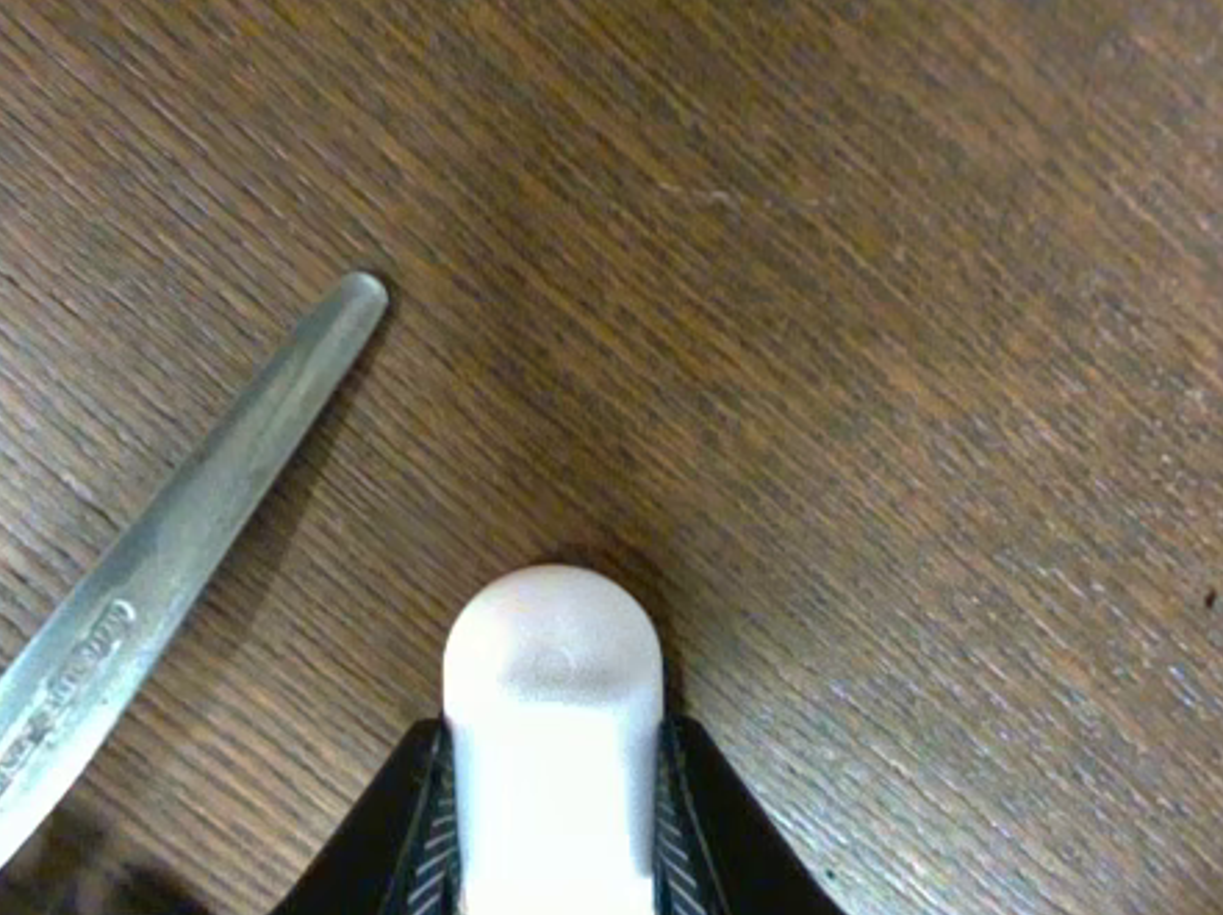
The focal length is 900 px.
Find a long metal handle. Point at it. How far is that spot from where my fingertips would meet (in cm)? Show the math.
Where the fingertips would meet: pixel (556, 767), depth ≈ 9.5 cm
Long metal handle: pixel (42, 722), depth ≈ 8.7 cm
Forward = object depth − fingertip depth = 8.7 − 9.5 = -0.8 cm
Right of the fingertips ≈ -5.0 cm
Down from the fingertips ≈ -0.7 cm
Total distance = √(forward² + right² + down²) = √((-0.8)² + (-5.0)² + (-0.7)²) = 5.1 cm
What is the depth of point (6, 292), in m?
0.090
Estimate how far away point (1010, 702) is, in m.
0.097
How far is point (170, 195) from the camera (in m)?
0.088
